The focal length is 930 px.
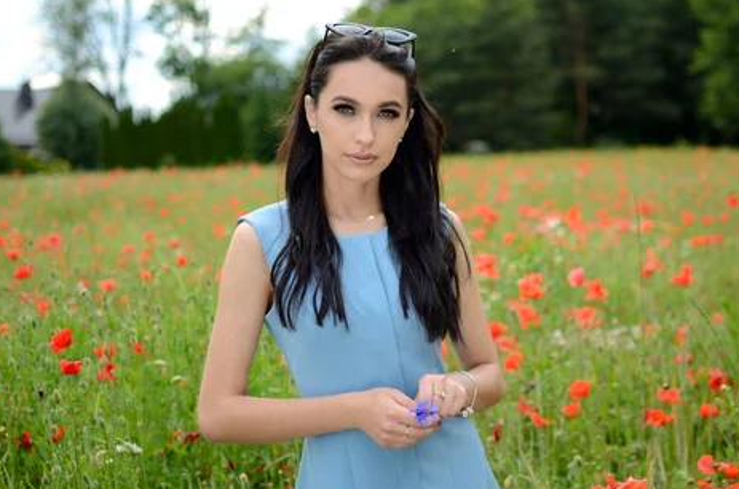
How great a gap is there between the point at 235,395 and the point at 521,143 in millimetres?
35235

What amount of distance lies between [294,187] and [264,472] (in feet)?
3.65

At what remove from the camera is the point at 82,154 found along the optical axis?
2831cm

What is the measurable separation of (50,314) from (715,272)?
4251 millimetres

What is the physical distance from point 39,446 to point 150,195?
28.9 ft

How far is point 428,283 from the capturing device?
1818mm

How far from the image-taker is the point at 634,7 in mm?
38246

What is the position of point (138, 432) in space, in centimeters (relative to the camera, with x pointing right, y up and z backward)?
(-65, -53, -262)

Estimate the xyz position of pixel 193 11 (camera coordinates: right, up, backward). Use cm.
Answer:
(-732, 968, -3911)

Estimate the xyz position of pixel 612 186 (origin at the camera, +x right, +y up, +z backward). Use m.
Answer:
(3.15, 0.76, -12.05)

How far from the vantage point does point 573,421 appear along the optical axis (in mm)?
3369

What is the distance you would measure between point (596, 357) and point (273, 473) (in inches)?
62.2

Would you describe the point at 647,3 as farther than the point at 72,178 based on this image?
Yes

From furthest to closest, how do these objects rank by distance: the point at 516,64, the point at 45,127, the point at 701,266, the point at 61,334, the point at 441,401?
the point at 516,64 > the point at 45,127 > the point at 701,266 > the point at 61,334 > the point at 441,401

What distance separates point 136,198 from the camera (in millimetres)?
10682

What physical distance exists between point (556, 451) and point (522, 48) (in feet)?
117

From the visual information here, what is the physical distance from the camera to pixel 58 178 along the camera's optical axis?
1378 cm

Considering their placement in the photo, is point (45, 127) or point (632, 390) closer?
point (632, 390)

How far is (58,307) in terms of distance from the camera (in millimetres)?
3111

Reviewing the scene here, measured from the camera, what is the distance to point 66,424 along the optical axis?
246 centimetres

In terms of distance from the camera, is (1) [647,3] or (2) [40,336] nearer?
(2) [40,336]

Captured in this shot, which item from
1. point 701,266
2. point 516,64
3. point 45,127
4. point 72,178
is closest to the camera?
point 701,266

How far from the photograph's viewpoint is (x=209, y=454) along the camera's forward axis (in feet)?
8.84
